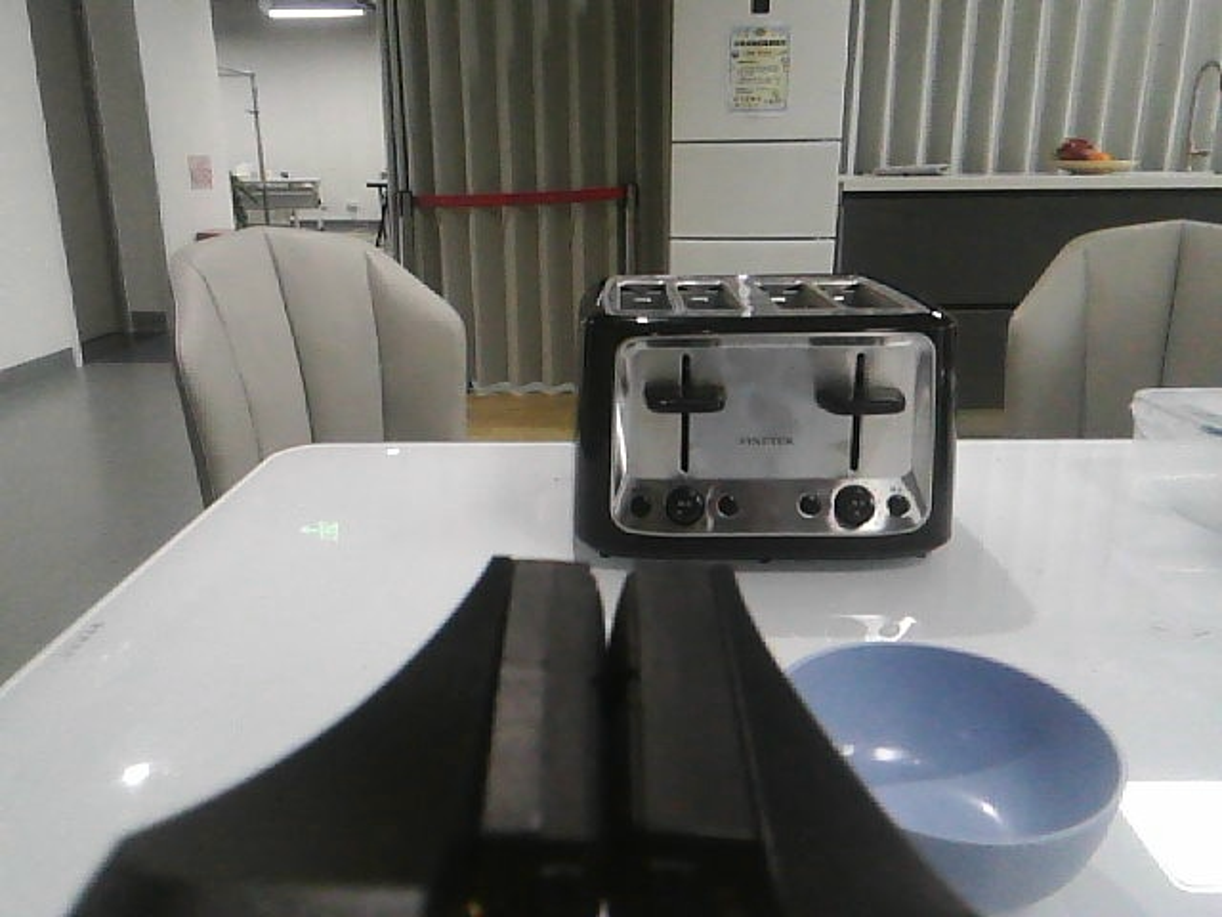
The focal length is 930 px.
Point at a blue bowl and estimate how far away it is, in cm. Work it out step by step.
Location: (995, 772)
Edge pixels: (889, 644), (1077, 870)
Size in pixels = sqrt((1077 - 889)**2 + (870 - 644)**2) = 294 px
Real size ~ 12.7 cm
Depth = focal length * real size / size in pixels = 930 * 12.7 / 294 = 40.2 cm
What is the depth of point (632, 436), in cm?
63.1
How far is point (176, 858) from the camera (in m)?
0.061
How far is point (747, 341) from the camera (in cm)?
61.3
